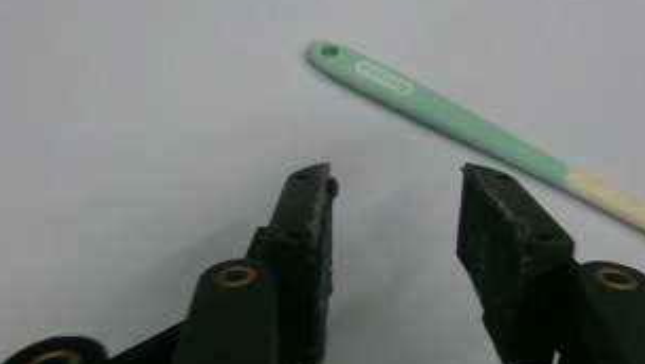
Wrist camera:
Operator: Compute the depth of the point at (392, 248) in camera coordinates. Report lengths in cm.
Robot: ~15.5 centimeters
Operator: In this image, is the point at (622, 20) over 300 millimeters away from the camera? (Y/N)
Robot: N
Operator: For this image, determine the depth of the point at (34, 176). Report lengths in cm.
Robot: ~16.5 centimeters
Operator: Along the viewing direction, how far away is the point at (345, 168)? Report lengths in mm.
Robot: ~169 millimeters
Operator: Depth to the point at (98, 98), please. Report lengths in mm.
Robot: ~180 millimeters
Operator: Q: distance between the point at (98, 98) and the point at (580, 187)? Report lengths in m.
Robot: ~0.184 meters
